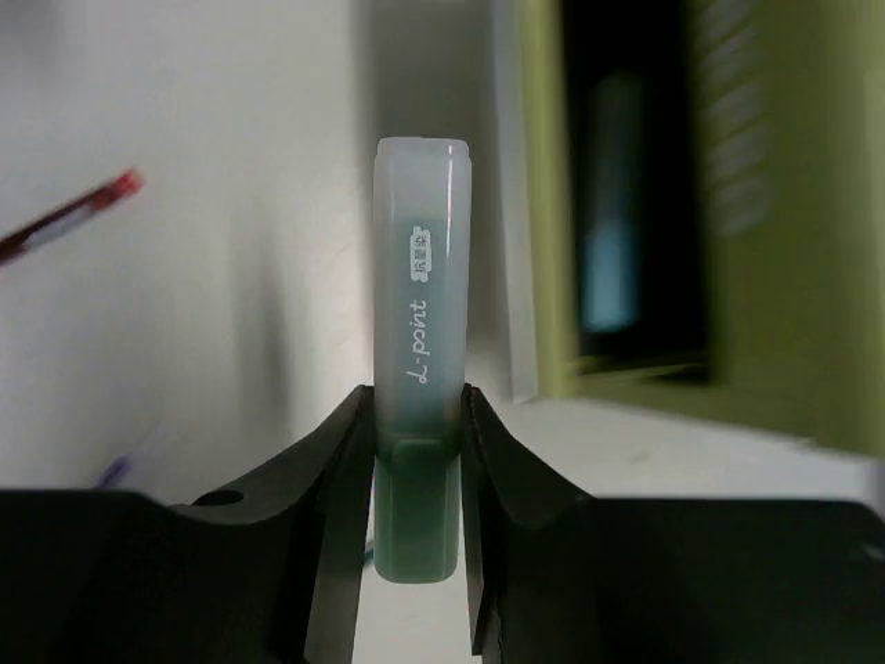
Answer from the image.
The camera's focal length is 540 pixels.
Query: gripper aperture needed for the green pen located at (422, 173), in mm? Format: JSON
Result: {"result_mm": 24}
